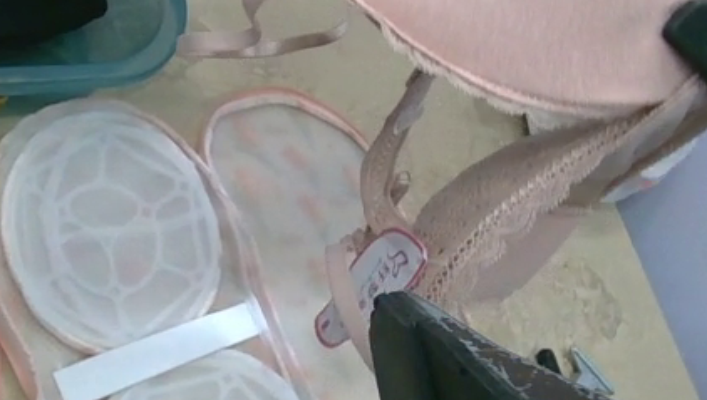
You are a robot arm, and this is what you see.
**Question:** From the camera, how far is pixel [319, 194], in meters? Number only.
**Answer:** 0.564

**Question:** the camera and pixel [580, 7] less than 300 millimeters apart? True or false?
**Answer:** true

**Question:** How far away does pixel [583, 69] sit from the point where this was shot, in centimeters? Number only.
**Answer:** 24.5

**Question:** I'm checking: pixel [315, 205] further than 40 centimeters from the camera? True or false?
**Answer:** true

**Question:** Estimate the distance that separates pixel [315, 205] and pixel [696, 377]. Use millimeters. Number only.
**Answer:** 482

